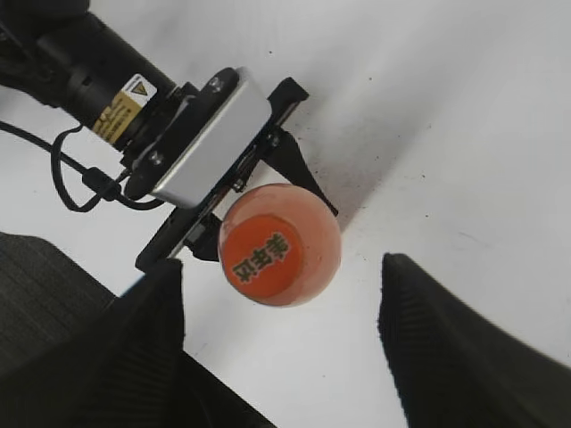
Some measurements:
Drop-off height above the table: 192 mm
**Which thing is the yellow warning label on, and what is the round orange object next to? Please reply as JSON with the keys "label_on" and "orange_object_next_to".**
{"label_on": "black mechanical arm", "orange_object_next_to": "black and silver gripper"}

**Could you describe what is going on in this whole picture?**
A round orange object with dark lettering on it sits over a pale surface, beside a black and silver mechanical gripper with a cable. Blurry dark shapes reach in from the bottom of the view.

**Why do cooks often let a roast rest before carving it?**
Resting helps the meat hold on to more of its juices when it is cut.

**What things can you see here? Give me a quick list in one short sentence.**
I can see a round orange object with lettering, a black and silver mechanical gripper, a dark cable, a yellow warning label and a pale surface.

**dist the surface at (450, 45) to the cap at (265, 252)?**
About 31.3 centimetres

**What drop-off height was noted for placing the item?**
The noted drop-off height is 192 mm.

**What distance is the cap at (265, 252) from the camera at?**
About 15.3 centimetres

